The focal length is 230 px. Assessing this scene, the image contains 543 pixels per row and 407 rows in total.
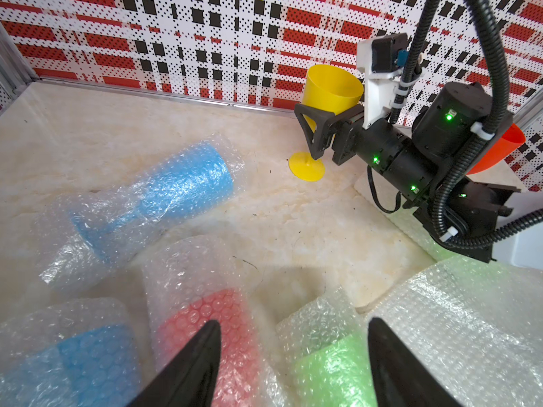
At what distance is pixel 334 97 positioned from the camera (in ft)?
0.986

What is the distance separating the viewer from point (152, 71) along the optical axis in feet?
1.676

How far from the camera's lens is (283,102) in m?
0.587

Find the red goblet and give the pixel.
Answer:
(210,316)

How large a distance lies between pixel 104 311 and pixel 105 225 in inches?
3.53

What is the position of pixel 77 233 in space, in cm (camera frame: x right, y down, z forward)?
(-19.2, 2.8, 24.8)

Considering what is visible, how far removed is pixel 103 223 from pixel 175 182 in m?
0.082

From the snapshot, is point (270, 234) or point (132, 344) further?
point (270, 234)

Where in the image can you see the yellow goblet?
[332,90]

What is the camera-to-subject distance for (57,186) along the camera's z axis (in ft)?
1.164

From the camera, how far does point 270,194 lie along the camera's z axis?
0.402 metres

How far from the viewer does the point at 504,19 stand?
43.0 cm

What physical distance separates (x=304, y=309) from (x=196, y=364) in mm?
171

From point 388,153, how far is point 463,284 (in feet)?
0.866

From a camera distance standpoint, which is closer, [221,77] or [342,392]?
[342,392]

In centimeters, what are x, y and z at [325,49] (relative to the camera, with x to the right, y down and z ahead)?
(12.0, -31.6, 48.5)

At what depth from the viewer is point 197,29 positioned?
17.81 inches

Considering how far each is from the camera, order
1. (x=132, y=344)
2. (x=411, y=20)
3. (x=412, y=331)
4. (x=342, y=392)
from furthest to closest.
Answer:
(x=411, y=20)
(x=412, y=331)
(x=132, y=344)
(x=342, y=392)

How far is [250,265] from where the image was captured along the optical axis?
32.9 centimetres
